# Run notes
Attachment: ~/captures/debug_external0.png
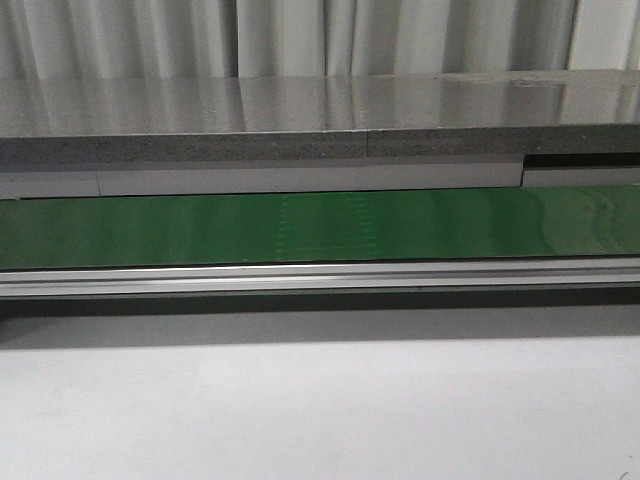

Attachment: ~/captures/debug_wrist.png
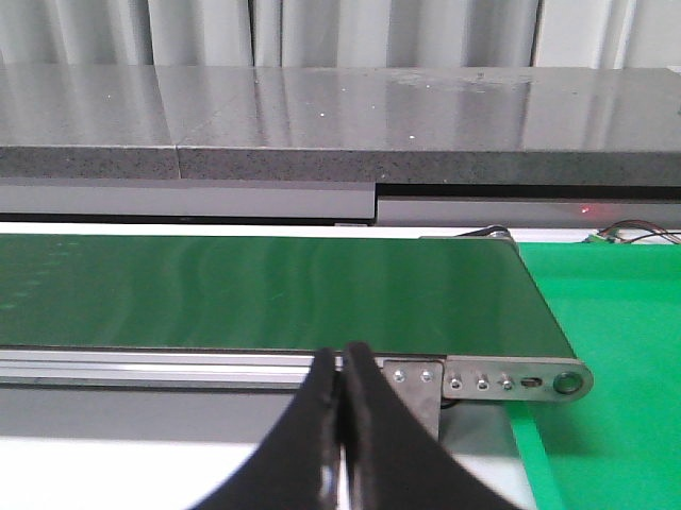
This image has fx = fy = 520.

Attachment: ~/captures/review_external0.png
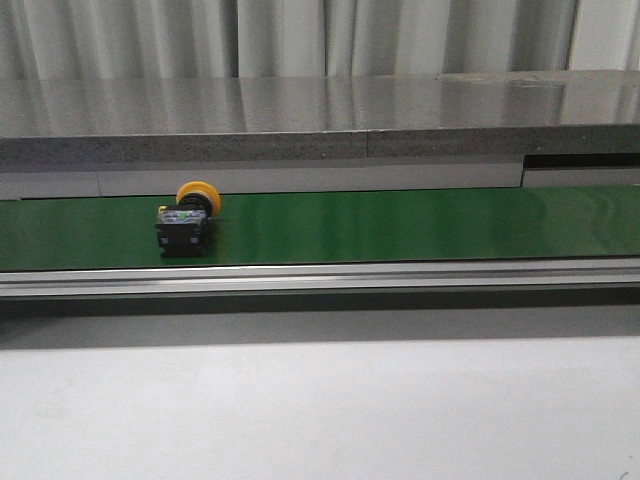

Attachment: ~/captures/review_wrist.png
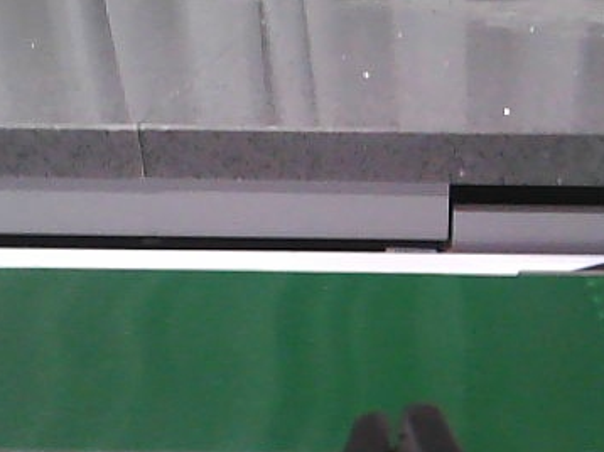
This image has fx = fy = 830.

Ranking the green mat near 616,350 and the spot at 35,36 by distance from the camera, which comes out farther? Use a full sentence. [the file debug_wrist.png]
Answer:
Of the two, the green mat near 616,350 and the spot at 35,36, the farther is the spot at 35,36.
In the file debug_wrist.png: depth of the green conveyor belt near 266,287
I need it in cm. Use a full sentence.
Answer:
Seen from the camera, the green conveyor belt near 266,287 lies at a depth of 36.9 cm.
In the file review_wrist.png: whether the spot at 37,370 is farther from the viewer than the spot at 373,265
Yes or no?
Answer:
no
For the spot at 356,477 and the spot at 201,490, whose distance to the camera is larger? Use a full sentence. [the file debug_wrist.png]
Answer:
Of the spot at 356,477 and the spot at 201,490, the camera is farther from the spot at 201,490.
